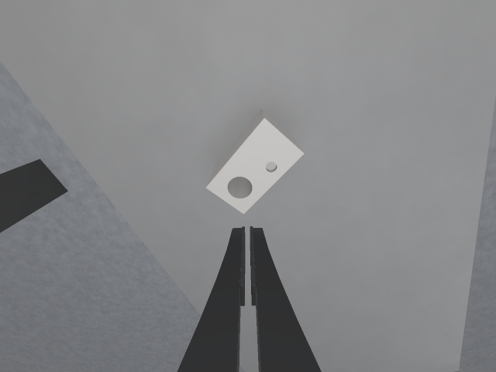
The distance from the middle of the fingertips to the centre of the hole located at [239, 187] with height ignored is 3.0 centimeters.
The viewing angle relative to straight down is 27°.
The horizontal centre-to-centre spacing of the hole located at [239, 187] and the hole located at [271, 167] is 4.0 centimeters.
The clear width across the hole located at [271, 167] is 1.1 centimeters.
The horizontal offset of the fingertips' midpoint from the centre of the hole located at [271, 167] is 2.2 centimeters.
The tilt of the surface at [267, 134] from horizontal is 0°.
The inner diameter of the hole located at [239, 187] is 2.7 centimeters.
